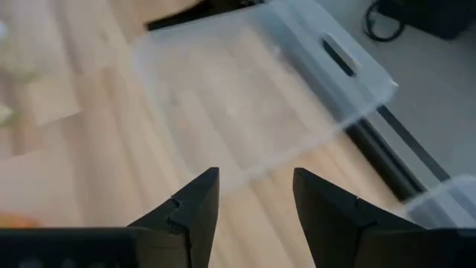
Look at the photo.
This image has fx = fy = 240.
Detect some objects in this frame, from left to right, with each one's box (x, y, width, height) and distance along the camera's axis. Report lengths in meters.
translucent plastic tray: [134, 0, 262, 191], 0.284 m
black cable: [363, 0, 43, 42], 1.715 m

